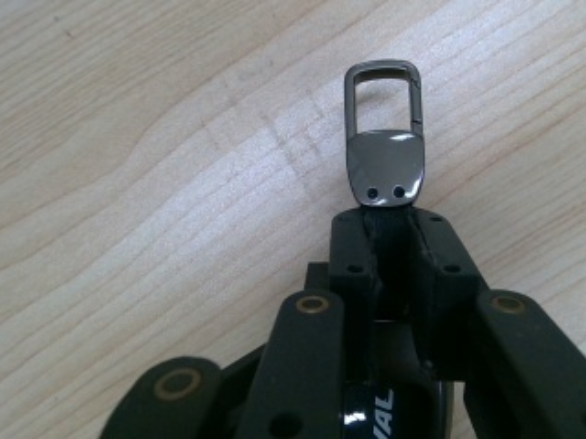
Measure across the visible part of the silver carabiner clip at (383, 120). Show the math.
Real size ≈ 3.4 cm
Edge pixels: (381, 60), (387, 205)
Size in the image = √((387 - 381)² + (205 - 60)²) = 145 px
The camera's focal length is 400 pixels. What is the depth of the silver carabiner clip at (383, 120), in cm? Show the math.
Distance = focal length × real size / size in the image = 400 × 3.4 / 145 = 9.4 cm
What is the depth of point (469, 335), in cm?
7.7
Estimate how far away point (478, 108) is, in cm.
12.9
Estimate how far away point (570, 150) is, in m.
0.13
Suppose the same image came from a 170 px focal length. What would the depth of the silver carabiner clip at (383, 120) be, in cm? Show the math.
Distance = focal length × real size / size in the image = 170 × 3.4 / 145 = 4.0 cm
